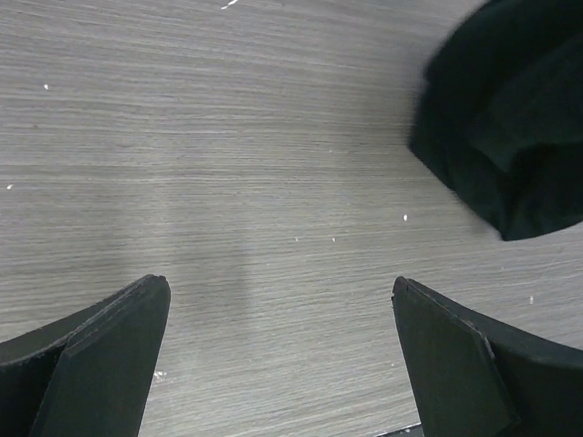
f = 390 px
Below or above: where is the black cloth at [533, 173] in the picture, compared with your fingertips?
above
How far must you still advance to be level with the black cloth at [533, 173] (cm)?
18.0
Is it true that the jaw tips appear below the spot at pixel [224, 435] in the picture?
no
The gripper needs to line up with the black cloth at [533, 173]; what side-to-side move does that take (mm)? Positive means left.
-221
